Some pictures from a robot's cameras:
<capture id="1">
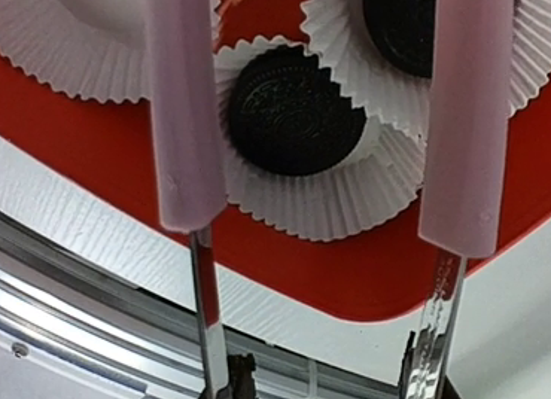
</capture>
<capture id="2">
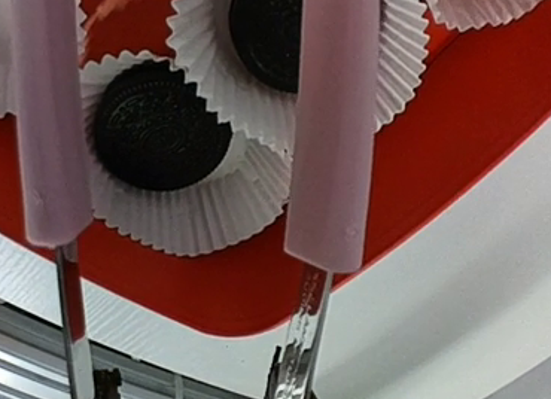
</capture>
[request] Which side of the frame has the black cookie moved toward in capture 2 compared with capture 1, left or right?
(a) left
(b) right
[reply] a
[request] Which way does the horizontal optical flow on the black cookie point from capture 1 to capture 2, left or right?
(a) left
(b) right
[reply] a
